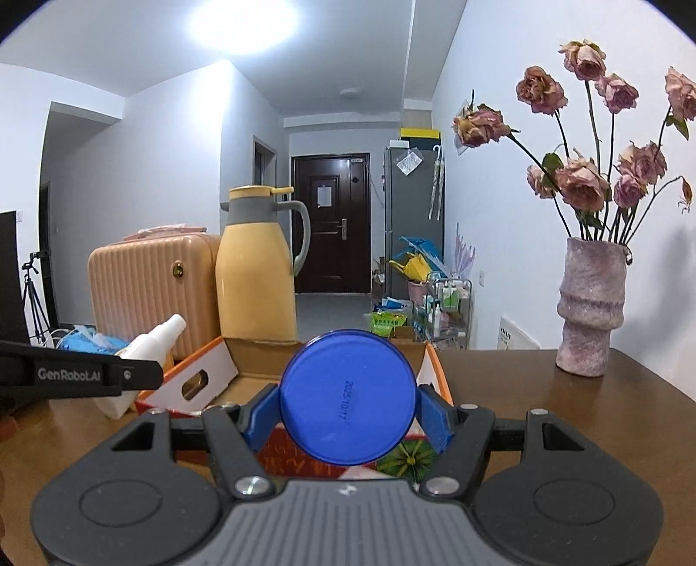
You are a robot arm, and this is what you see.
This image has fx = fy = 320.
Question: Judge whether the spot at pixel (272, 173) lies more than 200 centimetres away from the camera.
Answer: Yes.

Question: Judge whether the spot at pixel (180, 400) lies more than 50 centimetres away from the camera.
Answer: No.

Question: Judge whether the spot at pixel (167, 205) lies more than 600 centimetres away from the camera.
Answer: No.

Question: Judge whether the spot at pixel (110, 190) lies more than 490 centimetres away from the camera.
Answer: No.

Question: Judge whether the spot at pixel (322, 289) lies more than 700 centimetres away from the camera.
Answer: No.

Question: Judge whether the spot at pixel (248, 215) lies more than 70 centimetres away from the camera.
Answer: No.

